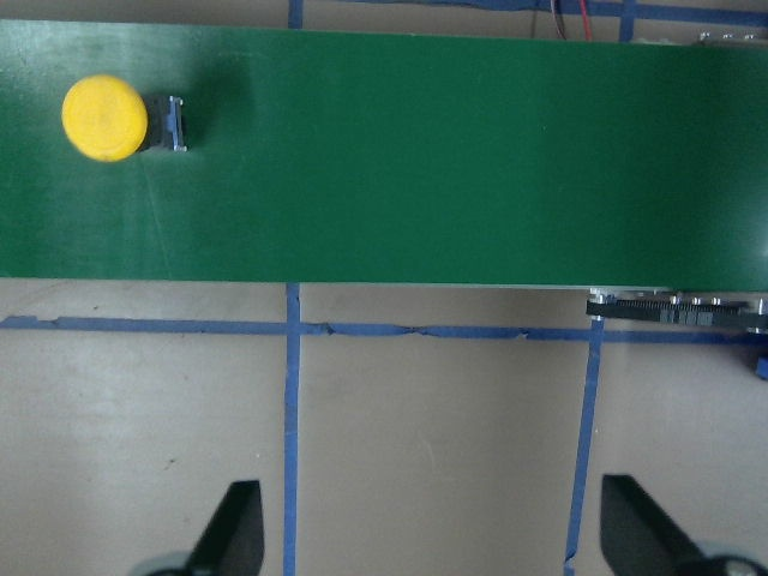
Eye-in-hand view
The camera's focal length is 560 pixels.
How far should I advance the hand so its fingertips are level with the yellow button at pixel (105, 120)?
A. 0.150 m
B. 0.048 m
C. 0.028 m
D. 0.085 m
A
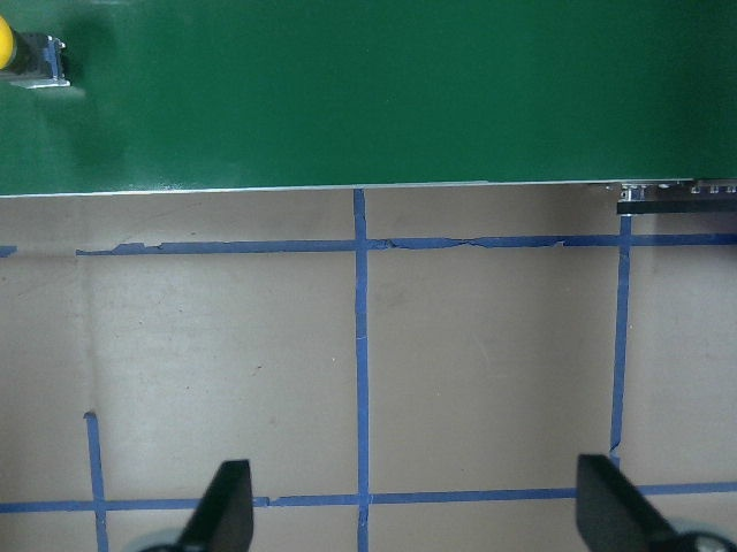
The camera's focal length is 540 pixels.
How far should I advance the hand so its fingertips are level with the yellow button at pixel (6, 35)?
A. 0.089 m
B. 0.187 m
B
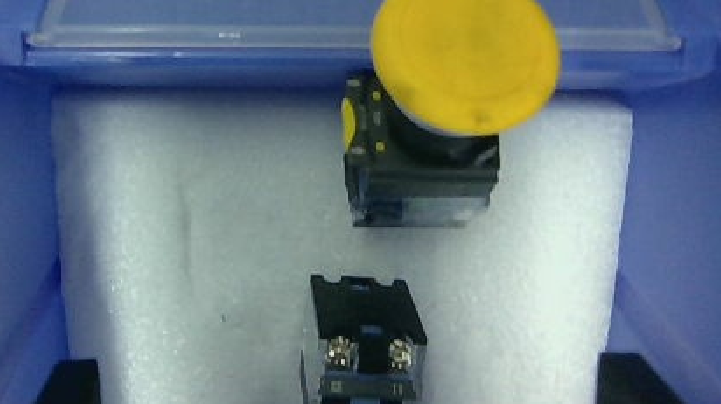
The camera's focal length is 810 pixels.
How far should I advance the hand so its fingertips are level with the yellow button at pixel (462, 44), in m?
0.011 m
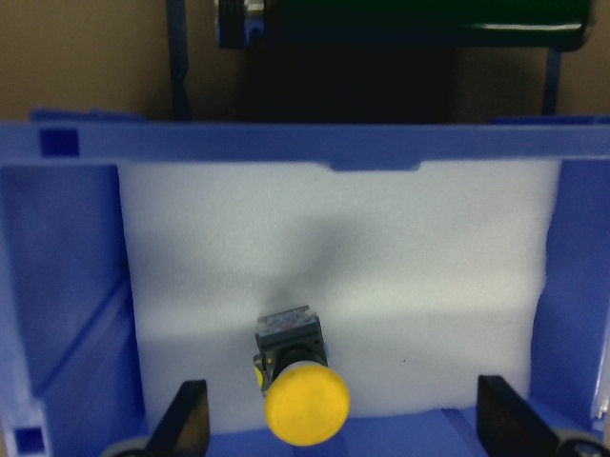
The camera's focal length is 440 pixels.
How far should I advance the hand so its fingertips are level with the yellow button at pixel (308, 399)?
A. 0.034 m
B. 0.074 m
A
